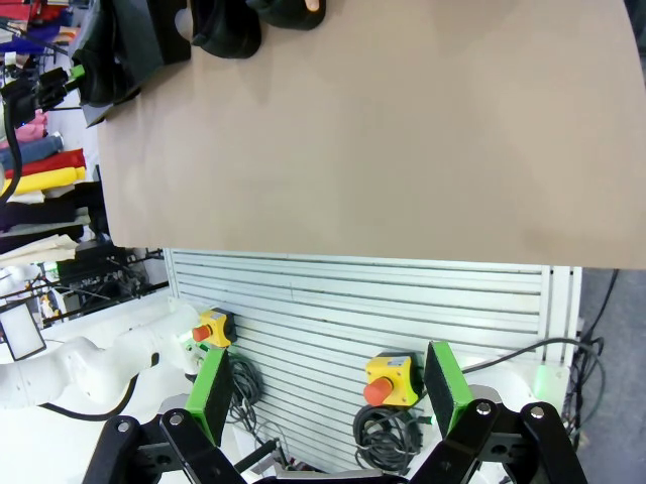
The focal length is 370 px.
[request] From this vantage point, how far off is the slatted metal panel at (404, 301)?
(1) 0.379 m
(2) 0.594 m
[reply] 2
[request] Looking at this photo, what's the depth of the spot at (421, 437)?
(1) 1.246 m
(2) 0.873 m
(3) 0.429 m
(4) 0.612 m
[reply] 4
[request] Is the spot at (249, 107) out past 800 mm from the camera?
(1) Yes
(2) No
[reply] 2
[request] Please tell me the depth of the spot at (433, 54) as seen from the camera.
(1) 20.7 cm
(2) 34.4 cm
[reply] 2
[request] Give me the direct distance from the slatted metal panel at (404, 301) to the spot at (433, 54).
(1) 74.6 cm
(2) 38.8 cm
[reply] 2
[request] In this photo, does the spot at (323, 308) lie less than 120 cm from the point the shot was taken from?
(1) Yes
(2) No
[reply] 1
